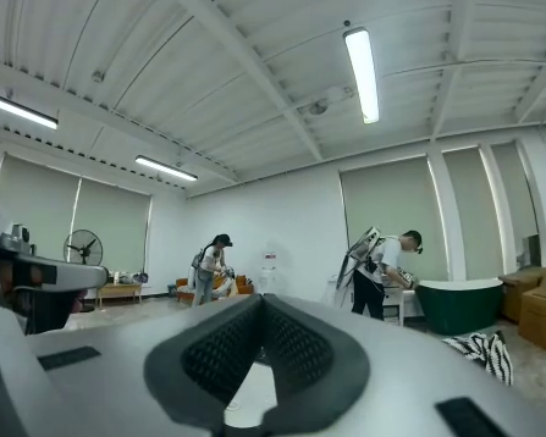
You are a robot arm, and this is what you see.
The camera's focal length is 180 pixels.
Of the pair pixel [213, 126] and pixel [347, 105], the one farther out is pixel [213, 126].
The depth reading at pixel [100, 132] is 2.0 m.
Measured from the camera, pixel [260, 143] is 2.9 m away.
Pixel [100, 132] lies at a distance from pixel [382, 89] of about 4.0 m.
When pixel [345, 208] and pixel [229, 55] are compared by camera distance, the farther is pixel [345, 208].
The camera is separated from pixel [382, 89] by 1.7 m.
